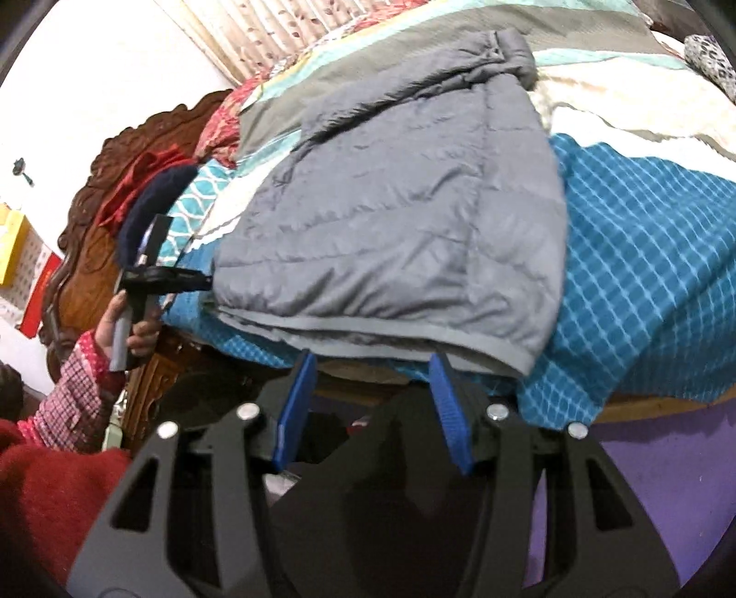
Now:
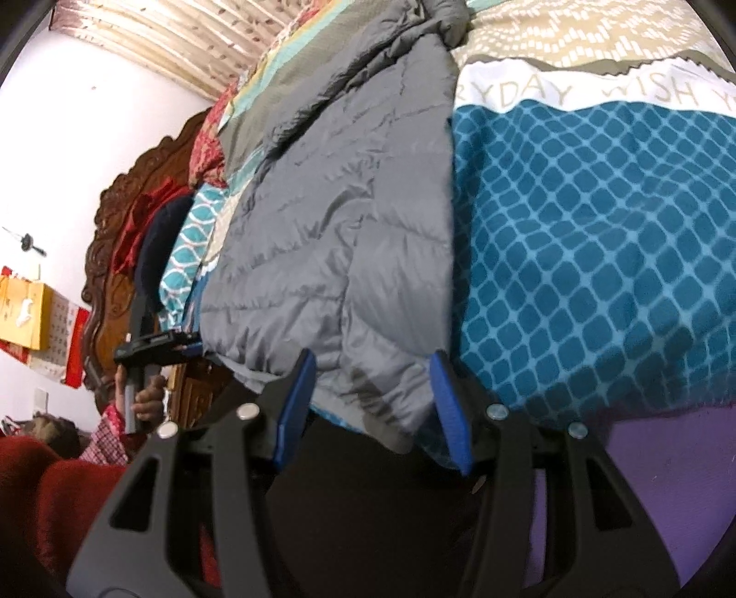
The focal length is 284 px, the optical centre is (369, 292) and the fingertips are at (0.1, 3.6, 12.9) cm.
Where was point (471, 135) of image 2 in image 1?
[568, 153]
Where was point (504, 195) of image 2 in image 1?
[589, 197]
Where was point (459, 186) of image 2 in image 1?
[565, 183]
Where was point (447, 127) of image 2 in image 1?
[549, 144]
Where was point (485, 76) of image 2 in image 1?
[571, 118]
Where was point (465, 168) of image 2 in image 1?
[565, 172]
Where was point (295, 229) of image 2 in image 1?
[389, 191]
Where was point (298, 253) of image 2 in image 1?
[395, 212]
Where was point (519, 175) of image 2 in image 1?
[598, 187]
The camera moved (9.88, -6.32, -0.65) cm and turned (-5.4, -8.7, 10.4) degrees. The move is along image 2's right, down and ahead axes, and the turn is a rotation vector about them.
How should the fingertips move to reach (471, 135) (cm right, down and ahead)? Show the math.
Match in image 1: (568, 153)
Lens distortion: too large to triangulate
Estimated depth: about 13.4 cm
Right of the camera: about 5.7 cm
Down from the camera: about -8.8 cm
Offset = (right, down, depth) - fingertips = (5.7, -8.8, 13.4) - (0.1, 3.6, 12.9) = (5.6, -12.4, 0.5) cm
Between the fingers? no
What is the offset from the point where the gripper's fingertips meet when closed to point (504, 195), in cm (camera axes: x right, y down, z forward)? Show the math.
Match in image 1: (589, 197)
Lens distortion: too large to triangulate
Estimated depth: about 12.6 cm
Right of the camera: about 6.9 cm
Down from the camera: about -4.9 cm
Offset = (right, down, depth) - fingertips = (6.9, -4.9, 12.6) - (0.1, 3.6, 12.9) = (6.8, -8.5, -0.3) cm
Between the fingers? no
